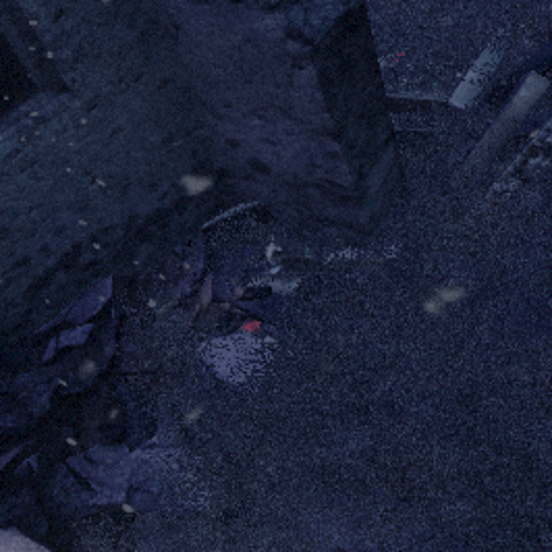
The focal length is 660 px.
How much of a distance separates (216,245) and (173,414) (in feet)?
5.36

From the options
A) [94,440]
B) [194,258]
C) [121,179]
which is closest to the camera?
[94,440]

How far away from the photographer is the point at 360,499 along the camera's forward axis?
164 inches

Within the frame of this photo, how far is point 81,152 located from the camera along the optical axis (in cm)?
477

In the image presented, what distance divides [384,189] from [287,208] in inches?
32.2

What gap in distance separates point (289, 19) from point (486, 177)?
2.46 meters

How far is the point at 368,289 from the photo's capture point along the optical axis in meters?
5.07

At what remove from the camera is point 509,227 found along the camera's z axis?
4.95 meters

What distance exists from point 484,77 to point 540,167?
43.4 inches

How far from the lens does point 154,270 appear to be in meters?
5.82

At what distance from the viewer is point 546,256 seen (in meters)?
5.13

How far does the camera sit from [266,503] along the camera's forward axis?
14.1ft

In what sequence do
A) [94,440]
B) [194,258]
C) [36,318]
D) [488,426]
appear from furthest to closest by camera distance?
[194,258]
[36,318]
[94,440]
[488,426]

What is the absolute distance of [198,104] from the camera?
5066 mm

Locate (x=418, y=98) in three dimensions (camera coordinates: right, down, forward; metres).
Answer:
(1.23, -1.61, 6.09)

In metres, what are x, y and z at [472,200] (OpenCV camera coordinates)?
(1.40, -0.59, 5.15)

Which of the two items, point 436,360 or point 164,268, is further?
point 164,268

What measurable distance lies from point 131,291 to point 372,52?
2.76m

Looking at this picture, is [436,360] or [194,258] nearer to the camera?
[436,360]

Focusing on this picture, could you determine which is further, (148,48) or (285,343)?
(285,343)

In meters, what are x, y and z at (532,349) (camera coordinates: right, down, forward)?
(1.62, 0.45, 4.71)

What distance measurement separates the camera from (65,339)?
17.0ft

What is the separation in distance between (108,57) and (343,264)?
2355 mm
